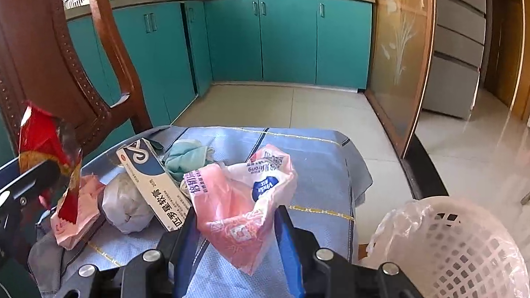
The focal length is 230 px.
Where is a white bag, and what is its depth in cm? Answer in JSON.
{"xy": [124, 206], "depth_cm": 23.1}
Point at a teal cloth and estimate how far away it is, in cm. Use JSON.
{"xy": [188, 155], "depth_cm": 30.3}
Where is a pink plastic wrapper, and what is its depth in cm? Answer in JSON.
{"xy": [235, 199], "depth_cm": 11.9}
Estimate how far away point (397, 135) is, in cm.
99.8
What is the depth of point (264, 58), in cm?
161.5
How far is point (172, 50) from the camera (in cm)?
117.6
